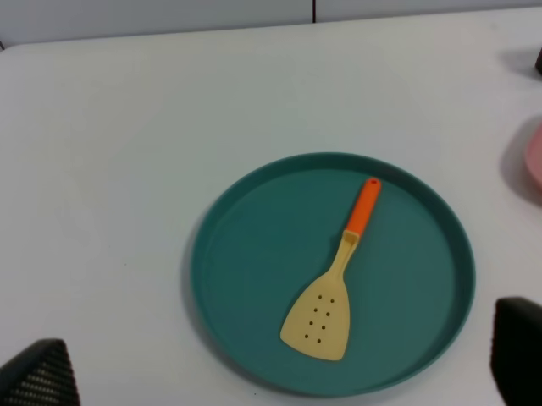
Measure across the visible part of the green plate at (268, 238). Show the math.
True size ≈ 22.3 cm
Opposite edges: (191, 274), (474, 274)
Apparent size = 474 - 191 = 283 px
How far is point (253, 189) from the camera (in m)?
0.483
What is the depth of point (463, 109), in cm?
55.4
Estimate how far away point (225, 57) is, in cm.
64.2
